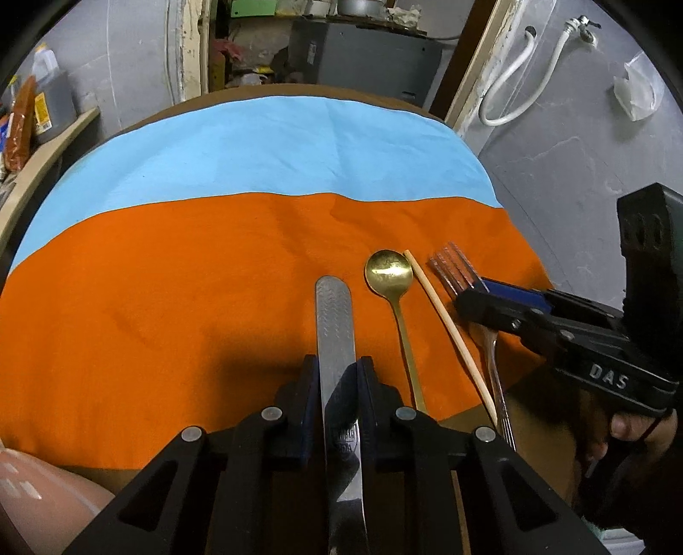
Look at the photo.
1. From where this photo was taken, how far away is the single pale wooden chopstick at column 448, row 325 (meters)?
0.14 m
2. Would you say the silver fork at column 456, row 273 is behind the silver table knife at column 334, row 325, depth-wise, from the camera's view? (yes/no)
Yes
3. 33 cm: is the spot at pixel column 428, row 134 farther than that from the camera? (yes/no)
No
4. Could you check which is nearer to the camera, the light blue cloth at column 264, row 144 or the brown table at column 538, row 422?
The brown table
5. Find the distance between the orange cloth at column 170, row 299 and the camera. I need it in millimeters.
113 mm
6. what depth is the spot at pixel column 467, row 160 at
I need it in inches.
10 in
